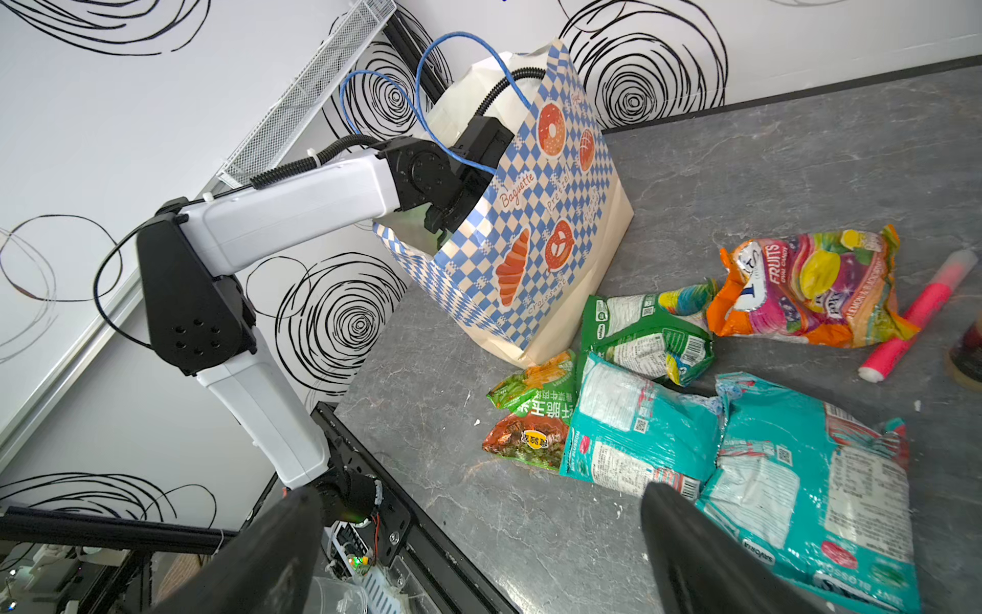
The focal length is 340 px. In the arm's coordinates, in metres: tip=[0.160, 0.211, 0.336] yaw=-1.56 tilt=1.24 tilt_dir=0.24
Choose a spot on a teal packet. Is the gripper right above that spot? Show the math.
Teal packet: pixel (646, 433)
Where the gripper would land: (683, 577)
Error right in the picture ≈ 0.013 m (as if seen from straight overhead; perspective puts the point's pixel left of the landing spot)
Error up in the picture ≈ 0.099 m
Picture right, in the arm's axes = (cos(yaw), sin(yaw)) = (cos(-1.56), sin(-1.56)) = (0.011, -1.000)
Picture up, in the arm's axes = (-sin(yaw), cos(yaw)) = (1.000, 0.011)
Move = error right × picture right + error up × picture up = 0.013 × (0.011, -1.000) + 0.099 × (1.000, 0.011) = (0.099, -0.012) m
Target = tip + move = (0.160, 0.211) + (0.099, -0.012) = (0.259, 0.199) m
Distance to move = √(0.099² + (-0.012)²) = 0.100 m
Lined up (within 0.02 m)? 0.100 ≥ 0.02, so no
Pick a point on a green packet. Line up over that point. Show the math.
Green packet: pixel (649, 333)
Where the gripper would land: (683, 577)
Error right in the picture ≈ 0.046 m (as if seen from straight overhead; perspective puts the point's pixel left of the landing spot)
Error up in the picture ≈ 0.196 m
Picture right, in the arm's axes = (cos(yaw), sin(yaw)) = (cos(-1.56), sin(-1.56)) = (0.011, -1.000)
Picture up, in the arm's axes = (-sin(yaw), cos(yaw)) = (1.000, 0.011)
Move = error right × picture right + error up × picture up = 0.046 × (0.011, -1.000) + 0.196 × (1.000, 0.011) = (0.197, -0.044) m
Target = tip + move = (0.160, 0.211) + (0.197, -0.044) = (0.357, 0.167) m
Distance to move = √(0.197² + (-0.044)²) = 0.202 m
Already lined up (within 0.02 m)? 0.202 ≥ 0.02, so no
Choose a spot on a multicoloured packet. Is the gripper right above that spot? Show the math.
Multicoloured packet: pixel (809, 286)
Where the gripper would land: (683, 577)
Error right in the picture ≈ 0.190 m
Error up in the picture ≈ 0.199 m
Picture right, in the arm's axes = (cos(yaw), sin(yaw)) = (cos(-1.56), sin(-1.56)) = (0.011, -1.000)
Picture up, in the arm's axes = (-sin(yaw), cos(yaw)) = (1.000, 0.011)
Move = error right × picture right + error up × picture up = 0.190 × (0.011, -1.000) + 0.199 × (1.000, 0.011) = (0.201, -0.188) m
Target = tip + move = (0.160, 0.211) + (0.201, -0.188) = (0.361, 0.023) m
Distance to move = √(0.201² + (-0.188)²) = 0.275 m
Lined up (within 0.02 m)? 0.275 ≥ 0.02, so no
